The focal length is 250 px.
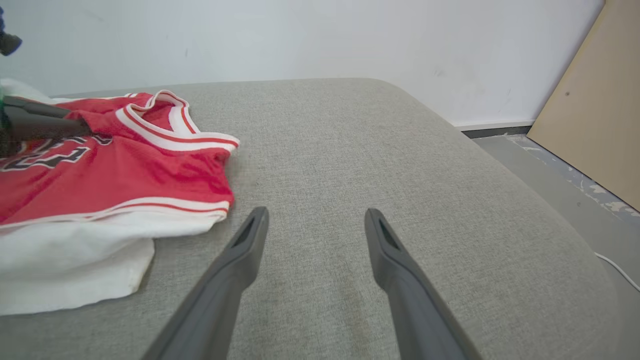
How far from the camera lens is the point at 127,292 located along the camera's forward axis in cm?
14.1

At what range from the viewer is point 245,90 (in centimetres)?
37.0

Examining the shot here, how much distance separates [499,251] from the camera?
0.185 meters

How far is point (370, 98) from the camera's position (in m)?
0.382

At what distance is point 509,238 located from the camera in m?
0.196

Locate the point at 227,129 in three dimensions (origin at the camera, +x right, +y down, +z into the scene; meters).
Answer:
(-0.098, -0.053, 0.266)

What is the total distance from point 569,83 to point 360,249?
125.2 centimetres

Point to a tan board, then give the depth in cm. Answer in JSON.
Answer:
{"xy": [590, 110], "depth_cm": 84.6}

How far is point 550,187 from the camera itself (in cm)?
88.2

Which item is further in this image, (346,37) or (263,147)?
(346,37)

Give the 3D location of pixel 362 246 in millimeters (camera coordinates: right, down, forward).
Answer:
(32, 50, 177)

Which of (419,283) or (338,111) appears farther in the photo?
(338,111)

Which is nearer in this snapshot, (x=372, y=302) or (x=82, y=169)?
(x=372, y=302)

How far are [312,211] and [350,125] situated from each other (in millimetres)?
146

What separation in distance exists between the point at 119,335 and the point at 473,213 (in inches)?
10.36

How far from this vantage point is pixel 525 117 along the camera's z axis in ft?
3.442

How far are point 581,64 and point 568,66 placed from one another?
5.1cm

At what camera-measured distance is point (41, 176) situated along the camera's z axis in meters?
0.176
